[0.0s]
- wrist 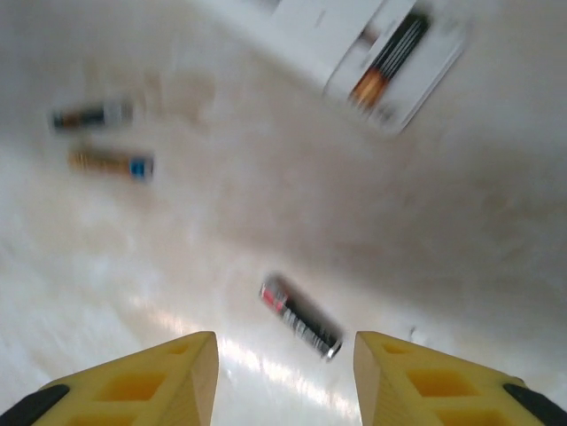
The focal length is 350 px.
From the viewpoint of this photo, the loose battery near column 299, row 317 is sixteen centimetres away.
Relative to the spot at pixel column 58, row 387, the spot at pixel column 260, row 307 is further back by ten centimetres.
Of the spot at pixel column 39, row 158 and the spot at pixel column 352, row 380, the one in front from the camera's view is the spot at pixel column 352, row 380.
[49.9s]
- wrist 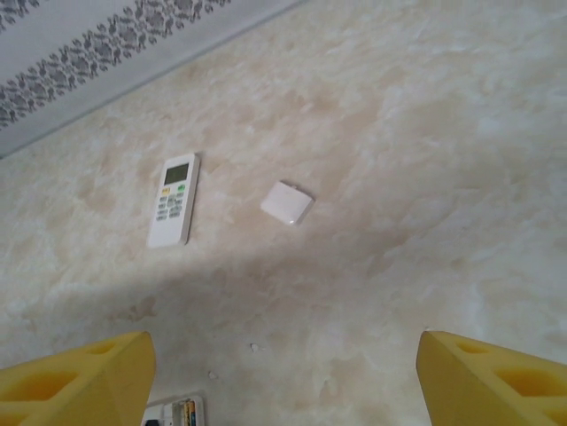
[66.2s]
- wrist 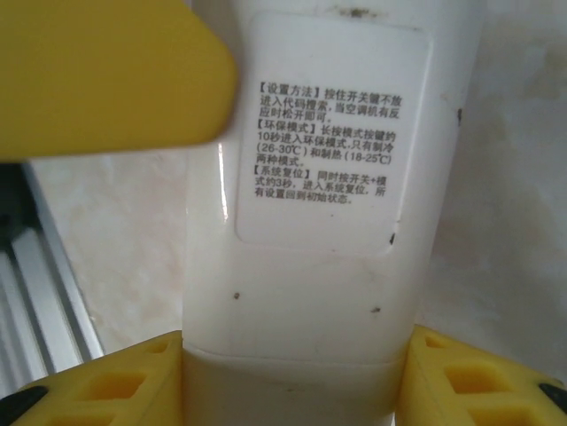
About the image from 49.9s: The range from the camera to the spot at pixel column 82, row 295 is forty-six centimetres.
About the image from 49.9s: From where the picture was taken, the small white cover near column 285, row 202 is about thirty-seven centimetres away.
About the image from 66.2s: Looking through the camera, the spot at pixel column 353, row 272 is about seven centimetres away.
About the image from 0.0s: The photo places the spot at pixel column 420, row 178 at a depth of fifteen centimetres.
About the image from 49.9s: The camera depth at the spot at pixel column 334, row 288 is thirty-two centimetres.
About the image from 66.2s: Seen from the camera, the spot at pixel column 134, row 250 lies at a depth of twenty-one centimetres.
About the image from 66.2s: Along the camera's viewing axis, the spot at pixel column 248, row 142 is six centimetres out.
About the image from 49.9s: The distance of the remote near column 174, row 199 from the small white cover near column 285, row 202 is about sixteen centimetres.
